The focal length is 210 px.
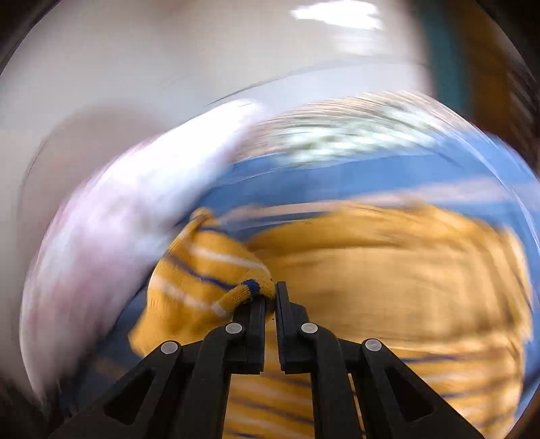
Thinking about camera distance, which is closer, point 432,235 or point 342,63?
point 432,235

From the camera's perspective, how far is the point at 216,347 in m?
0.067

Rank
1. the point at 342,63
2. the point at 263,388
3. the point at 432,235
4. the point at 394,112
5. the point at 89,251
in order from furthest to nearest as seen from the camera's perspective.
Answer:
the point at 342,63, the point at 394,112, the point at 89,251, the point at 432,235, the point at 263,388

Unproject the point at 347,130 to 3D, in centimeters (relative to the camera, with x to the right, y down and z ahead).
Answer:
(18.7, -23.6, 41.6)

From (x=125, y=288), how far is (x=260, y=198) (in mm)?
365

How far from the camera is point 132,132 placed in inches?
48.21

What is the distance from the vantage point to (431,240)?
0.214 meters

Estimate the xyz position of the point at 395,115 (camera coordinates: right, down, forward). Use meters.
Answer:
(0.298, -0.271, 0.359)

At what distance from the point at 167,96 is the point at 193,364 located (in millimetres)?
2168

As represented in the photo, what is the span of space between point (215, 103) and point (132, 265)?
2111 mm

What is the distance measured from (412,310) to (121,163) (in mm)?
667

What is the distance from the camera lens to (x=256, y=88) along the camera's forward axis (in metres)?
1.677

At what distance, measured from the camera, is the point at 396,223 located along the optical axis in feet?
0.868

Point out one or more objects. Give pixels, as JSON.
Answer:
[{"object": "yellow striped garment", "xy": [203, 280]}]

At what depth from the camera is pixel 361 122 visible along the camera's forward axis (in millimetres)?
411

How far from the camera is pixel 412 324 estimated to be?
162mm

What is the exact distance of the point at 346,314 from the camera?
8.11 inches

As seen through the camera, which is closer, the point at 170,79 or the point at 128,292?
the point at 128,292
